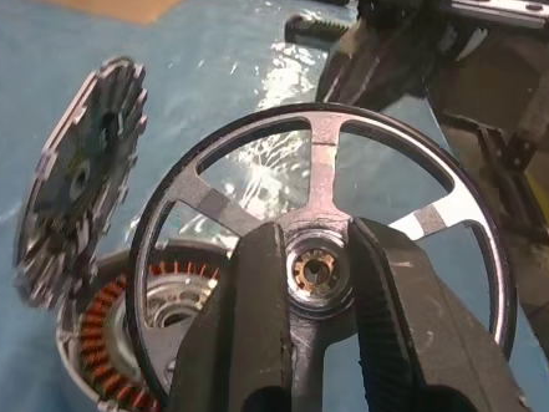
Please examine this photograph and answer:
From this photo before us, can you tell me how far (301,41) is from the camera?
0.255 metres

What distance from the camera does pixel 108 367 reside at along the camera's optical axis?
0.558 ft

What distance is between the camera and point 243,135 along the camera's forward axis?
0.114 meters

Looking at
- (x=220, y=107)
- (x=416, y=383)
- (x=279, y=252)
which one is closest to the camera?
(x=416, y=383)

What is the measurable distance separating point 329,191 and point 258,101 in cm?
35.9

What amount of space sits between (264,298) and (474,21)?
0.178m

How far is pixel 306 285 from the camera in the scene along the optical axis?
4.01 inches

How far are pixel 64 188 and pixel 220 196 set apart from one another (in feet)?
0.235

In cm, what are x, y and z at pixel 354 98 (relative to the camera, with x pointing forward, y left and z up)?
(18.6, -3.1, 4.1)

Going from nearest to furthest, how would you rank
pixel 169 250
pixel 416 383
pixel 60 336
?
pixel 416 383
pixel 60 336
pixel 169 250

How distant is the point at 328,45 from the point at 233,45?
13.67 inches

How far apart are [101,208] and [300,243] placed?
0.117 meters

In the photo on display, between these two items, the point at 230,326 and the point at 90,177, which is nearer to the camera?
the point at 230,326

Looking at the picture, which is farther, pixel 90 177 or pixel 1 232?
pixel 1 232

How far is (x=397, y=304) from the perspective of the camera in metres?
0.071

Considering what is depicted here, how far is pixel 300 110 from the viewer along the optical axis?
4.57 inches

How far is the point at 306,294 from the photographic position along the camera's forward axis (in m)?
0.101

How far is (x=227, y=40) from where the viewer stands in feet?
1.893

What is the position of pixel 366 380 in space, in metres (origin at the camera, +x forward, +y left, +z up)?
(0.083, -0.016, -0.029)

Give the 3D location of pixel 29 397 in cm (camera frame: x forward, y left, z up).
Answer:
(18.0, 9.2, -7.2)

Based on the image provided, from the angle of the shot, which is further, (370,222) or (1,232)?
(1,232)

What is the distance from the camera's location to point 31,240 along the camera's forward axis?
0.463 feet

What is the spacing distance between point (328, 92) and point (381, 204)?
0.173m
